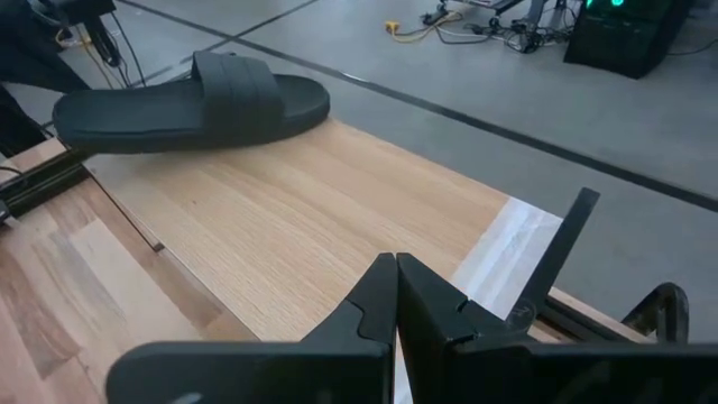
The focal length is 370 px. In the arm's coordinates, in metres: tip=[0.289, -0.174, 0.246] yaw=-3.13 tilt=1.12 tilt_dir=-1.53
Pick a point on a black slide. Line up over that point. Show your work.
Black slide: pixel (238, 107)
Going straight down, the gripper lands at: (394, 391)
Gap right in the image ≈ -0.125 m
Gap up in the image ≈ 0.224 m
Image right, in the arm's axes = (cos(yaw), sin(yaw)) = (cos(-3.13), sin(-3.13)) = (-1.000, -0.012)
Image up, in the arm's axes = (-sin(yaw), cos(yaw)) = (0.012, -1.000)
Move = gap right × image right + gap up × image up = -0.125 × (-1.000, -0.012) + 0.224 × (0.012, -1.000) = (0.128, -0.223) m
Target = tip + move = (0.289, -0.174) + (0.128, -0.223) = (0.417, -0.397) m
Length of the move = √(0.128² + (-0.223)²) = 0.257 m
Lined up to begin with (within 0.02 m)? 0.257 ≥ 0.02, so no
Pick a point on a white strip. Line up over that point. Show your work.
White strip: pixel (495, 271)
Going straight down, the gripper lands at: (394, 391)
Gap right in the image ≈ 0.069 m
Gap up in the image ≈ 0.070 m
Image right, in the arm's axes = (cos(yaw), sin(yaw)) = (cos(-3.13), sin(-3.13)) = (-1.000, -0.012)
Image up, in the arm's axes = (-sin(yaw), cos(yaw)) = (0.012, -1.000)
Move = gap right × image right + gap up × image up = 0.069 × (-1.000, -0.012) + 0.070 × (0.012, -1.000) = (-0.068, -0.071) m
Target = tip + move = (0.289, -0.174) + (-0.068, -0.071) = (0.221, -0.245) m
Length of the move = √((-0.068)² + (-0.071)²) = 0.098 m
Lined up to begin with (within 0.02 m)? 0.098 ≥ 0.02, so no
